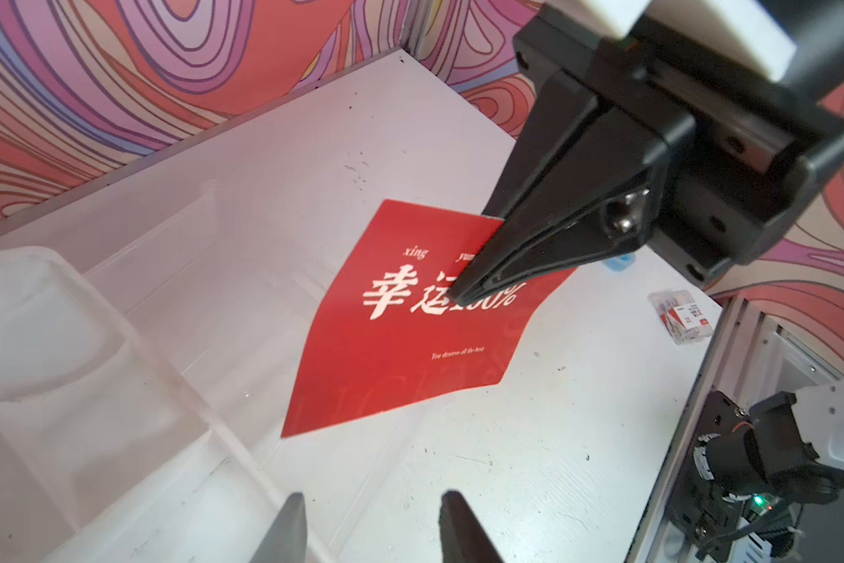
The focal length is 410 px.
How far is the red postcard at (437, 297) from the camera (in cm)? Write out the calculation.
Actual size ≈ 9.9 cm
Endpoints: (358, 418), (490, 218)
Apparent size = √((490 - 358)² + (418 - 218)²) = 240 px
Depth = focal length × actual size / apparent size = 410 × 9.9 / 240 = 16.9 cm
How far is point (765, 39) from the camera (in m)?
0.111
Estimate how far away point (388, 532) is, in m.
0.390
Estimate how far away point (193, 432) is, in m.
0.199
